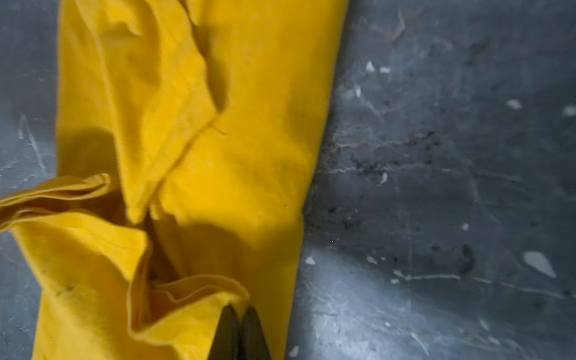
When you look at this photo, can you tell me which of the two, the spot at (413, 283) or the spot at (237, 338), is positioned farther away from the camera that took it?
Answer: That would be the spot at (413, 283).
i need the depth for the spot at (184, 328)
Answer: Roughly 4.9 inches from the viewpoint.
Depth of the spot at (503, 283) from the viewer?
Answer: Somewhere near 4.3 inches.
